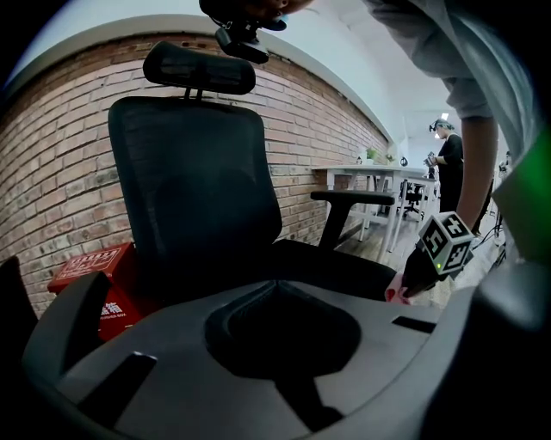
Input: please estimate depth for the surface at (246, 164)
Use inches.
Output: 16.7 inches.
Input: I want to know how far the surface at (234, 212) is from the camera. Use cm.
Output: 38.0 centimeters.
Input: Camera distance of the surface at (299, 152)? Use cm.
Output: 72.5 centimeters.
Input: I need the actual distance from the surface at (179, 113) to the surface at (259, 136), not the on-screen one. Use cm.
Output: 30.3 centimeters.
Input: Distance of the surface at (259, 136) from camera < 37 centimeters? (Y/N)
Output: N.
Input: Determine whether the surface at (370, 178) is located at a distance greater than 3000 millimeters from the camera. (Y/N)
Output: N.
